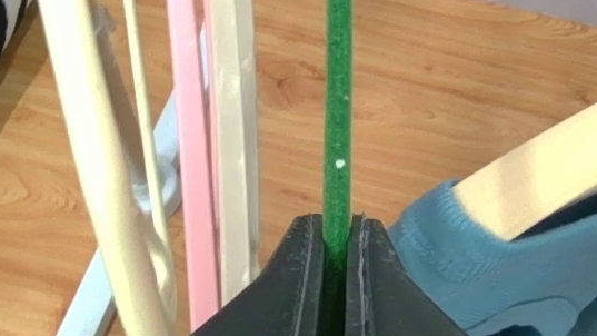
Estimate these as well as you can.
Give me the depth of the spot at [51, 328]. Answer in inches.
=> around 23.3 in
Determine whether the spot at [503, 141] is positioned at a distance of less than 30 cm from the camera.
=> no
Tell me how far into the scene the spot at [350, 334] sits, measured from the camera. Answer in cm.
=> around 8.7 cm
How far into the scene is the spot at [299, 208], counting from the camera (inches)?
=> around 24.9 in
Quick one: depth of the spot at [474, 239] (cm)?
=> around 17.1 cm
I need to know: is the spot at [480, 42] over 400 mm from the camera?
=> yes
